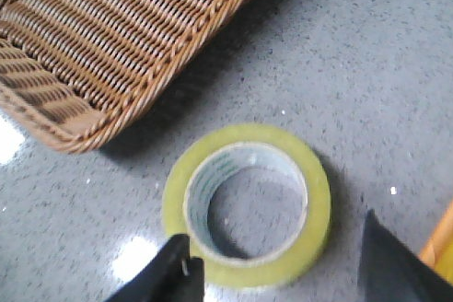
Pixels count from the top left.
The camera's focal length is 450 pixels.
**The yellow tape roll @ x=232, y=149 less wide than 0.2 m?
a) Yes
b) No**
a) Yes

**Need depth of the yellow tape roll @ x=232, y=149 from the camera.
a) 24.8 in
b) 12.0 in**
b) 12.0 in

